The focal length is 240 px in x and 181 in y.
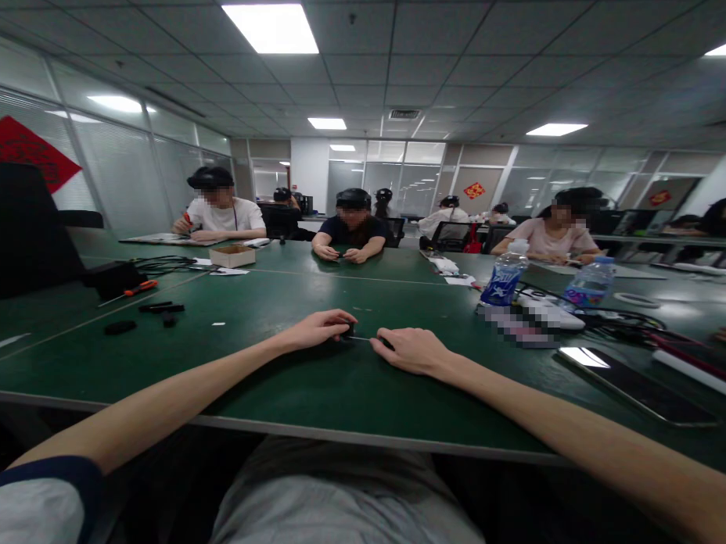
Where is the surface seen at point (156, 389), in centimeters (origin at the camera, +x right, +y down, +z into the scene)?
(-21.6, 16.3, 23.6)

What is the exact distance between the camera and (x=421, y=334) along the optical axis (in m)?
0.39

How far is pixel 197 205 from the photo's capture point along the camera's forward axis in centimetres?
141.0

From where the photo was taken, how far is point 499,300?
63.7cm

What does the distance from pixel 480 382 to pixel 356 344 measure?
0.19m

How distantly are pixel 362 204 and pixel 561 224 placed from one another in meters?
1.08

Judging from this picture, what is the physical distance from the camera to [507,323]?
59.2 cm

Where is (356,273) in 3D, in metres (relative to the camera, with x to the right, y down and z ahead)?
(-0.028, 0.005, 0.938)

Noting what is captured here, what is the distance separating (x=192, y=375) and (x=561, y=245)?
6.190 feet

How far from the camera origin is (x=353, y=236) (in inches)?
54.30

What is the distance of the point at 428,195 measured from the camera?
5445mm

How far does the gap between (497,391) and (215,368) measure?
34.2 centimetres

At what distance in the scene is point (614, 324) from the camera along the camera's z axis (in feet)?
1.98

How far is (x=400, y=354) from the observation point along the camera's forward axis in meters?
0.37

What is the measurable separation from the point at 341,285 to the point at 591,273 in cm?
64.4

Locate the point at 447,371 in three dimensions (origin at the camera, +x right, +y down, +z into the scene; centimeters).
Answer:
(11.1, 17.6, 33.3)

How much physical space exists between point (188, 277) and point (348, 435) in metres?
0.69

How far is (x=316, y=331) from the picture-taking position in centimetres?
37.2
